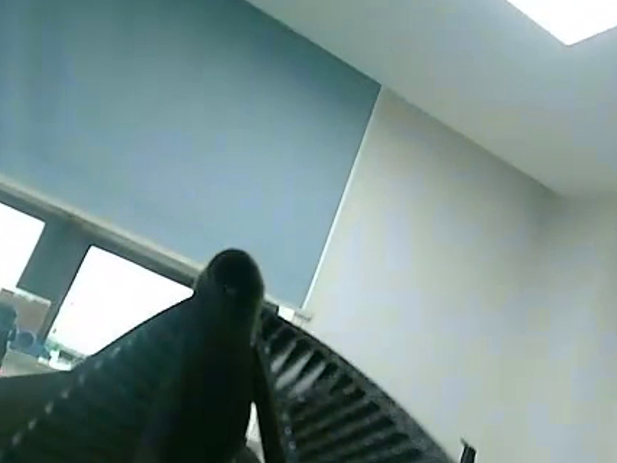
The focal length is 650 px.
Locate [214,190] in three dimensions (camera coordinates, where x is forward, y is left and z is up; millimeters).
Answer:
(2573, 374, 164)

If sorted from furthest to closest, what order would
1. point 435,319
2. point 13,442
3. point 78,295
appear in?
point 435,319 > point 78,295 > point 13,442

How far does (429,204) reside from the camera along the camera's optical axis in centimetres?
308.9

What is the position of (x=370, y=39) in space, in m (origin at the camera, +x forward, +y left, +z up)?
(2.675, -0.253, 0.784)

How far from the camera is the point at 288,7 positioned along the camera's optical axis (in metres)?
2.634

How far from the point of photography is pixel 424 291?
10.015 ft

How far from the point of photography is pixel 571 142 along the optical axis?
295.8 cm

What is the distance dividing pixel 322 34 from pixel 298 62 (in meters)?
0.155

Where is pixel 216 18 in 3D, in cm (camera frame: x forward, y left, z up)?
(259.4, 37.3, 86.1)

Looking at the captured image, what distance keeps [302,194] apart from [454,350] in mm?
1062

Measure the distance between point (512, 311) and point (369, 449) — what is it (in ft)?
11.015

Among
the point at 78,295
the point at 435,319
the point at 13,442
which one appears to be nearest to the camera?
the point at 13,442

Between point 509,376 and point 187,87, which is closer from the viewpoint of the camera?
point 187,87

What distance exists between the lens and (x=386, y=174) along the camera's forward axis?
2.980 m

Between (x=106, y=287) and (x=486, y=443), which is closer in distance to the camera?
(x=106, y=287)

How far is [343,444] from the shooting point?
3.60 inches

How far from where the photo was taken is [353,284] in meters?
2.886

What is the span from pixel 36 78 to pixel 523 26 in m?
1.756

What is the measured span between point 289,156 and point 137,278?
0.805 metres

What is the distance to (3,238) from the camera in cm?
235.5

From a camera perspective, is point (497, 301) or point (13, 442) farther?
point (497, 301)

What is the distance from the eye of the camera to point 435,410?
3049 millimetres

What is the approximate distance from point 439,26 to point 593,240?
1440mm
